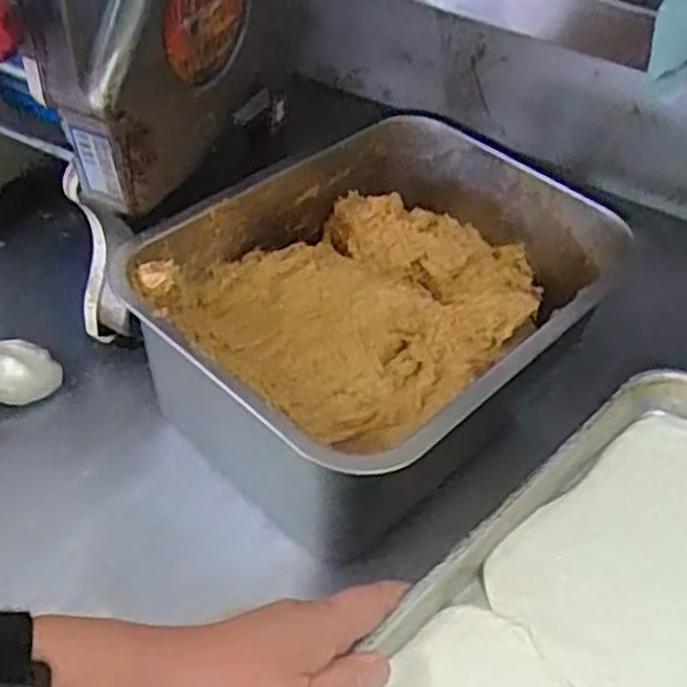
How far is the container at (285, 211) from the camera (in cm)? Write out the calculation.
Opposite edges: (165, 415), (595, 201)
Physical size ≈ 37.8 cm
Size in the image = √((595 − 165)² + (415 − 201)²) = 480 px
Focal length ≈ 820 px
Distance = focal length × physical size ÷ size in the image = 820 × 37.8 ÷ 480 = 64.6 cm
